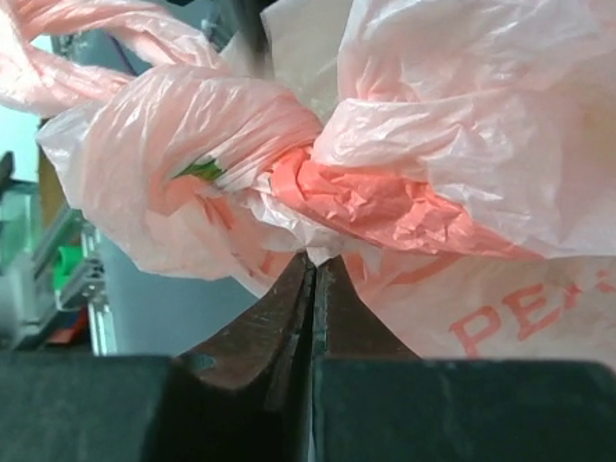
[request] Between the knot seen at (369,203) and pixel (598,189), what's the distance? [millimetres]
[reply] about 39 mm
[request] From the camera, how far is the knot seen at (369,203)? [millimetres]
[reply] about 100 mm
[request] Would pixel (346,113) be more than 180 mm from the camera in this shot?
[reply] no
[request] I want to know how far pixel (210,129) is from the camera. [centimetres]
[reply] about 11.4 cm
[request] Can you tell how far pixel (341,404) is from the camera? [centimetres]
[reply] about 3.3 cm
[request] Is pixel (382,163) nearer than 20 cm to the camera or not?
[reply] yes
